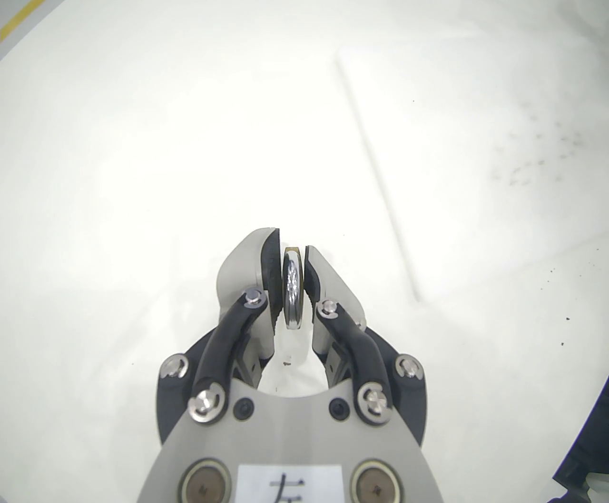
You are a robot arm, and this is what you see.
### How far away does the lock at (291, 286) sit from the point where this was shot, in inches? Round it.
~4in

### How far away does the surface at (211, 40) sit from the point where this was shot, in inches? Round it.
~6in

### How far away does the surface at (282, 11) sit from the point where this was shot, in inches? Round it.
~7in

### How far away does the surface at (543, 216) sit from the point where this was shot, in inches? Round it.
~7in

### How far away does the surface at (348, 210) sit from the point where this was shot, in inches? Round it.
~6in

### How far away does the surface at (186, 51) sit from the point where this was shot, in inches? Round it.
~6in

